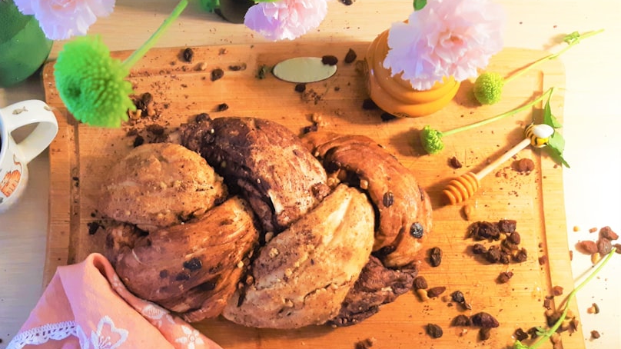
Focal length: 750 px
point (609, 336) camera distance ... 0.62 meters
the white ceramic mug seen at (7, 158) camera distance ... 0.54 meters
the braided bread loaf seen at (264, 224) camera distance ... 0.55 meters
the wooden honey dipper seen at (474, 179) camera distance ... 0.60 meters
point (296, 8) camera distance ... 0.48 meters
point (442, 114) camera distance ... 0.62 meters
